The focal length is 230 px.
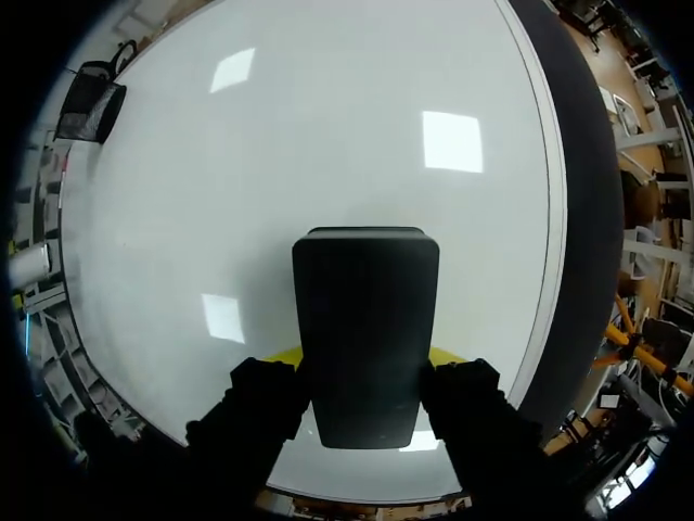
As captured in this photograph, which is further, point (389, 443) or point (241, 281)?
point (241, 281)

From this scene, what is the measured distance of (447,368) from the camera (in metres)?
0.078

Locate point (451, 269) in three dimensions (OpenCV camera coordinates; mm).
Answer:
(44, 4, 105)

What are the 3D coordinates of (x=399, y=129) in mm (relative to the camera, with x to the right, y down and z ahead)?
(19, -63, 96)

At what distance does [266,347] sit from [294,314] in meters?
0.033

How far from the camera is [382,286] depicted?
76 millimetres

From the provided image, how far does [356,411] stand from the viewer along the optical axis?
8.6cm

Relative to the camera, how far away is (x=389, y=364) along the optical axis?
3.22 inches

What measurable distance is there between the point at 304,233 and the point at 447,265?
0.071 metres

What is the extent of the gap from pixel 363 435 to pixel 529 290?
0.118 meters

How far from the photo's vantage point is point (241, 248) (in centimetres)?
11.2

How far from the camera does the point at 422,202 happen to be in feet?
0.331

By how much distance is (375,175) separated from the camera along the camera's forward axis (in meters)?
0.101

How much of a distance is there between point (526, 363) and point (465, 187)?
0.120m

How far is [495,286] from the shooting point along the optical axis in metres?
0.105

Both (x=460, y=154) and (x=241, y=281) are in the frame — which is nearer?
(x=460, y=154)

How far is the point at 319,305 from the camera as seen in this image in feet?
0.254

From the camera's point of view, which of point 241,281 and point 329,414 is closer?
point 329,414

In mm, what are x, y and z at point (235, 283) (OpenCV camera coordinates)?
(-71, 13, 116)

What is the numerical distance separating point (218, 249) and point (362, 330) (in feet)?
0.313

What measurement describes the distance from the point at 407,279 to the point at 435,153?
0.064m
